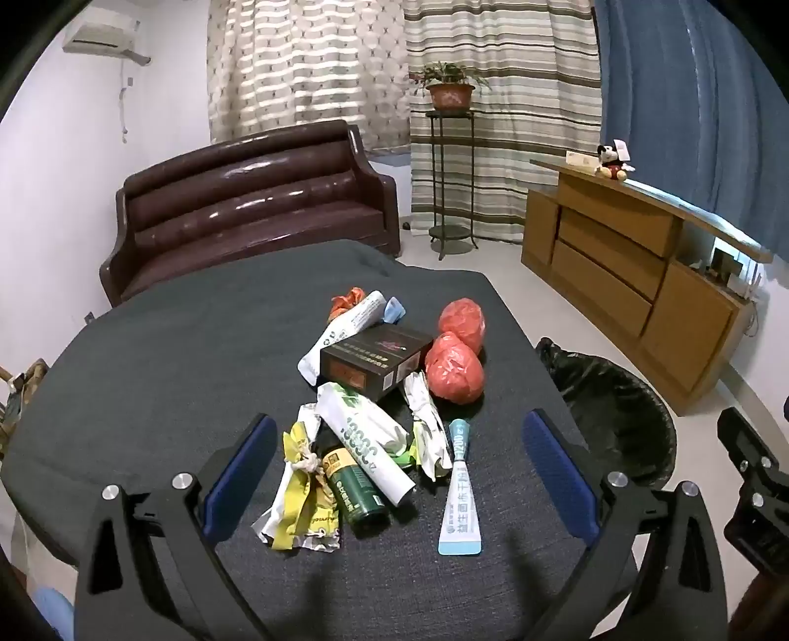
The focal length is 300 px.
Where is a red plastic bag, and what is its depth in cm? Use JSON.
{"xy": [461, 317], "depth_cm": 21.6}
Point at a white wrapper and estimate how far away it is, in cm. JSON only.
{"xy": [368, 312], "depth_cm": 24.4}
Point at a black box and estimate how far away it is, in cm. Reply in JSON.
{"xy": [371, 361], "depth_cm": 19.0}
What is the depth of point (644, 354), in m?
0.851
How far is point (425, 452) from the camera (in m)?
0.157
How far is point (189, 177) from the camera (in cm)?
140.8
